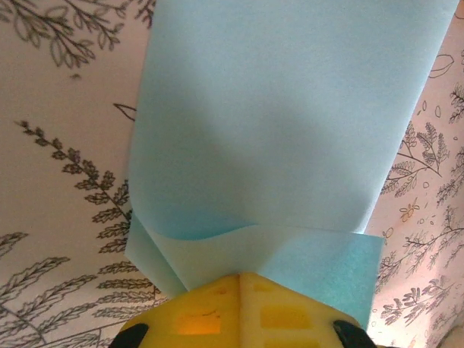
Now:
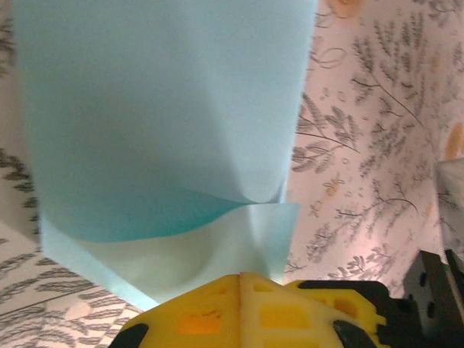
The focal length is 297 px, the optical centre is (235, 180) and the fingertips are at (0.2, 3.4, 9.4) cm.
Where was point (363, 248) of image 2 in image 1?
[422, 280]
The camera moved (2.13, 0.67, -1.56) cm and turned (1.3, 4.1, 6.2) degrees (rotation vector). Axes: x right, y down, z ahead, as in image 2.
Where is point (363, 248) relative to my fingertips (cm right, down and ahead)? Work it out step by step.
Match in image 1: (422, 280)
Lens distortion: small
With the camera's turn undone = (422, 280) rotated by (-1.3, -4.1, -6.2) degrees = (404, 264)
Disparity in x = 404 − 363 = 41 px
Pixels from centre = 404 − 235 = 169 px
Depth = (focal length × move right − pixels from centre × move ahead) ÷ disparity = (297 × 2.13 − 169 × (-1.56)) ÷ 41 = (632.61 − (-263.64)) ÷ 41 = 896.25 ÷ 41 = 21.9 cm
Right of the camera = (x − centre x) × depth ÷ focal length = (363 − 235) × 21.9 ÷ 297 = 9.4 cm
Down from the camera = (y − centre y) × depth ÷ focal length = (248 − 180) × 21.9 ÷ 297 = 5.0 cm
From the fingertips = (right, down, depth) − fingertips = (9.4, 5.0, 21.9) − (0.2, 3.4, 9.4) = (9.2, 1.6, 12.5) cm
Between the fingers? no
